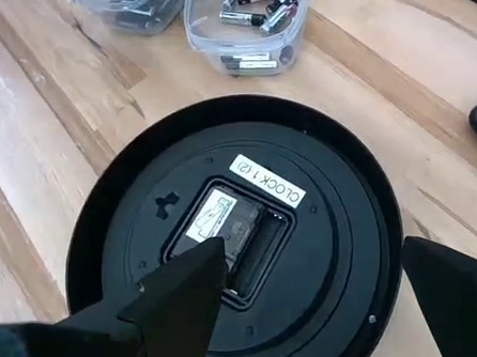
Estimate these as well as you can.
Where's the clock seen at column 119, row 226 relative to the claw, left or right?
For alignment with the clock seen at column 119, row 226, the direction of travel is left.
